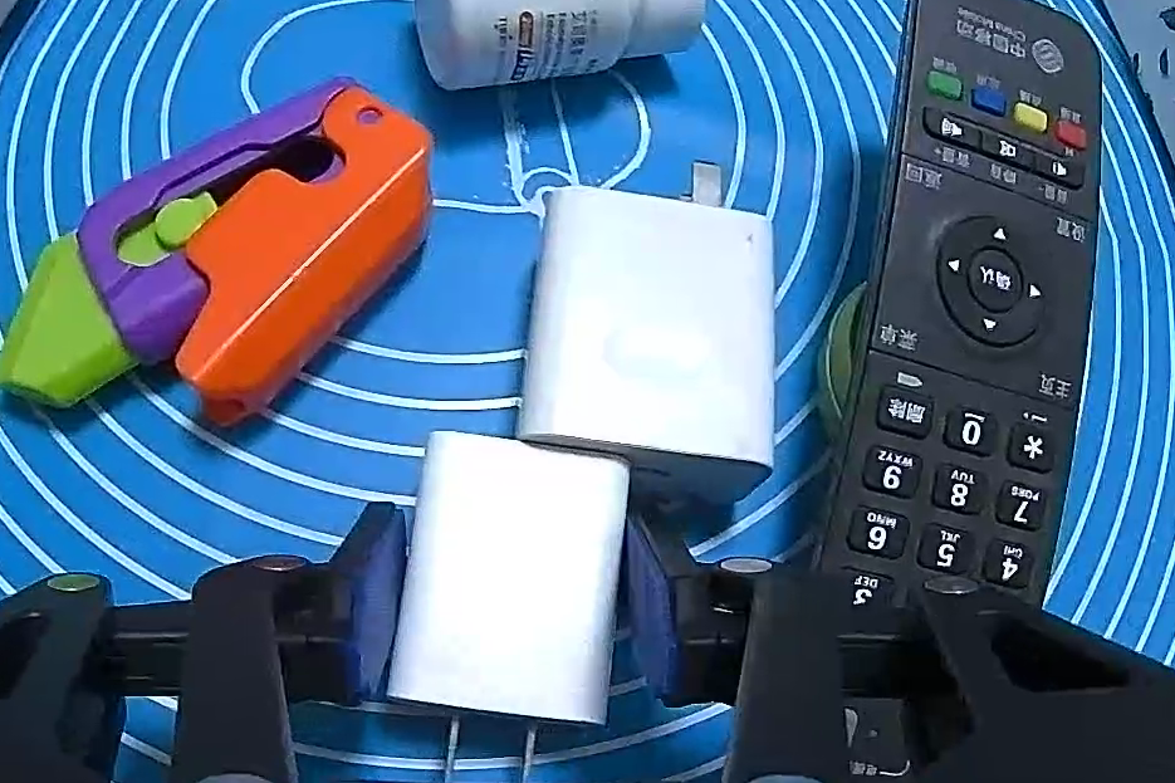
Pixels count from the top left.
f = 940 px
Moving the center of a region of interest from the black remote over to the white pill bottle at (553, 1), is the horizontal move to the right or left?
left

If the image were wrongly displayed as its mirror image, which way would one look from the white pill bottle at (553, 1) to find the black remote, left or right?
left

